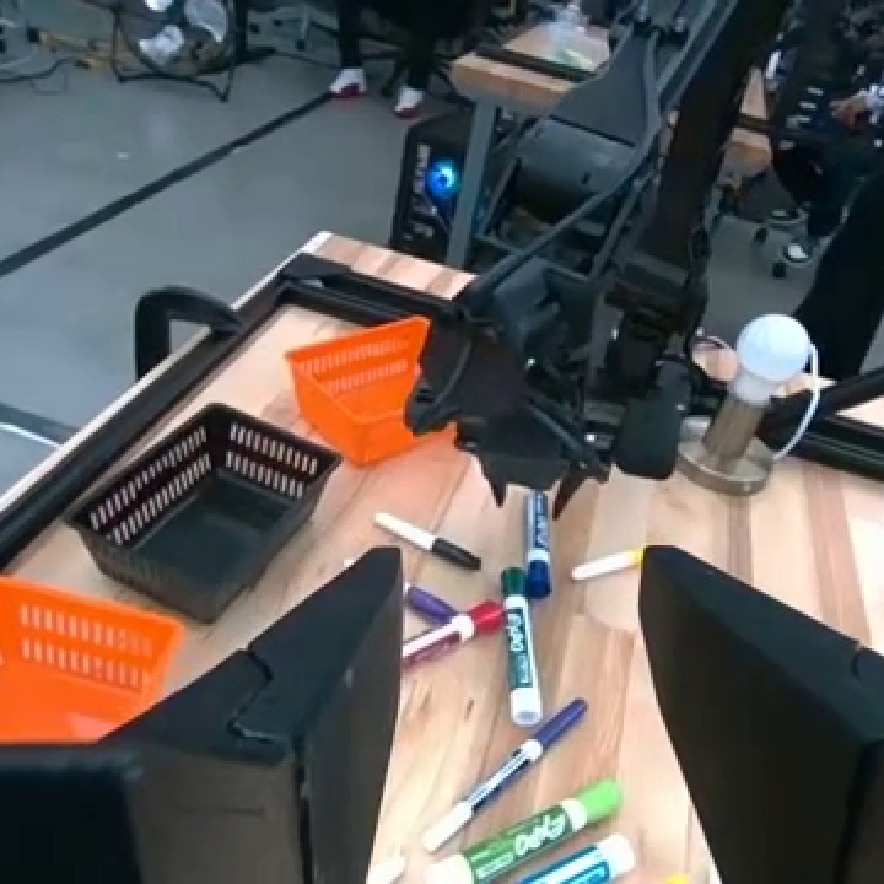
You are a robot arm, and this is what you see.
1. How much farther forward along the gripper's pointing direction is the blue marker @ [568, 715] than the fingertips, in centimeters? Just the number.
30
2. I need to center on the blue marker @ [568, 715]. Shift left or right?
right
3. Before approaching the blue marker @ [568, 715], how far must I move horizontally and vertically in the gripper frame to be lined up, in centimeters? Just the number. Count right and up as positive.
6, -26
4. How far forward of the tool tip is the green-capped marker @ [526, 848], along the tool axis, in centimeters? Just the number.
22
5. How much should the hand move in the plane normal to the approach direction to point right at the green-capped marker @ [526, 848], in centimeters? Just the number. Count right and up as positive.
2, -28
